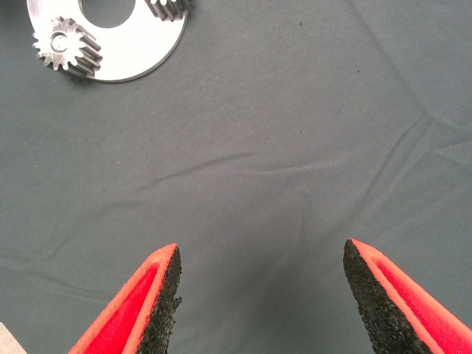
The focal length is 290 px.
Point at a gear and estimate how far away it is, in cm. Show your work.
Pixel: (66, 46)
Edge pixels: (62, 67), (74, 20)
Size in pixels = sqrt((74 - 62)^2 + (67 - 20)^2) = 49 px
True size: about 3.9 cm
Depth = focal length * true size / size in pixels = 290 * 3.9 / 49 = 23.1 cm
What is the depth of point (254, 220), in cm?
26.2
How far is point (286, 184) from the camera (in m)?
0.258
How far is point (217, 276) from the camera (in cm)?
26.7
